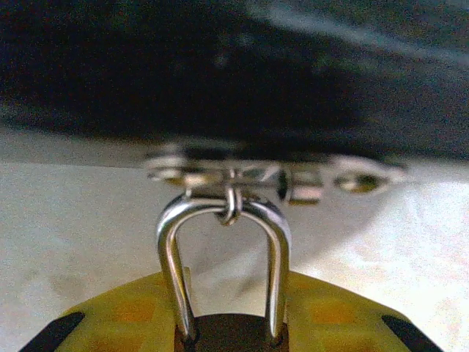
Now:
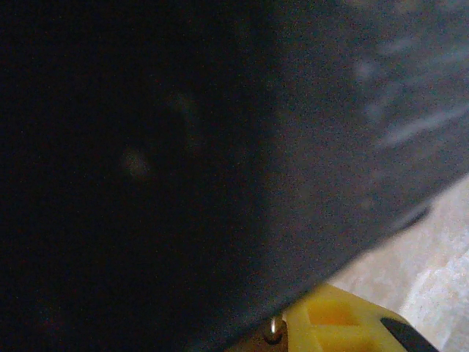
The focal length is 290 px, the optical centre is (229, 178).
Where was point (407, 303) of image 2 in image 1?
out of view
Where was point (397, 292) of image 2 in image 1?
out of view
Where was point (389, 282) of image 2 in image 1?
out of view
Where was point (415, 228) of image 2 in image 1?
out of view
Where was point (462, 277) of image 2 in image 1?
out of view
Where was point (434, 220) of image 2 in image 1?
out of view
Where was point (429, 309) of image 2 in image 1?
out of view
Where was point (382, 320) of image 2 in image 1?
on the gripper
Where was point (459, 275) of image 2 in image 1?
out of view
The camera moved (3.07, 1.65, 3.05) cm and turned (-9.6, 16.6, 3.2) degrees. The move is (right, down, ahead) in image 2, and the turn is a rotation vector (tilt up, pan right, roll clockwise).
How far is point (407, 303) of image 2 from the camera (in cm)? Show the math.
Same point in image 1: out of view, so can't triangulate
Depth by eye ≈ 21.0 cm
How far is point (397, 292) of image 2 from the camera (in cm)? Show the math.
Same point in image 1: out of view, so can't triangulate
Depth by eye ≈ 20.0 cm
